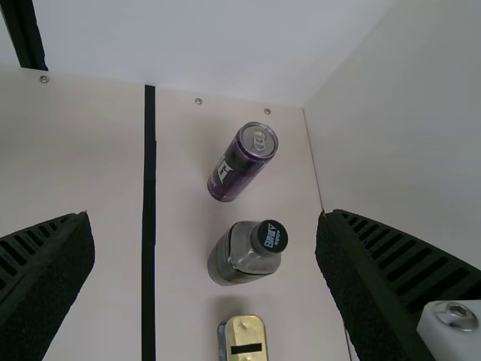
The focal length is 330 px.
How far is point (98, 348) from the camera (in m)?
0.408
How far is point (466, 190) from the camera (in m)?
0.365
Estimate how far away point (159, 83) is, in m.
0.583
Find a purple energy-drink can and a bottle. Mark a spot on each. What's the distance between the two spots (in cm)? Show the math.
Purple energy-drink can: pixel (253, 147), depth ~ 41.8 cm
Bottle: pixel (245, 255), depth ~ 37.9 cm
Offset across the image ~ 13.2 cm
Depth offset = 41.8 - 37.9 = 3.9 cm
Straight-line distance = sqrt(offset across the image**2 + depth offset**2) = sqrt(13.2**2 + 3.9**2) = 13.8 cm
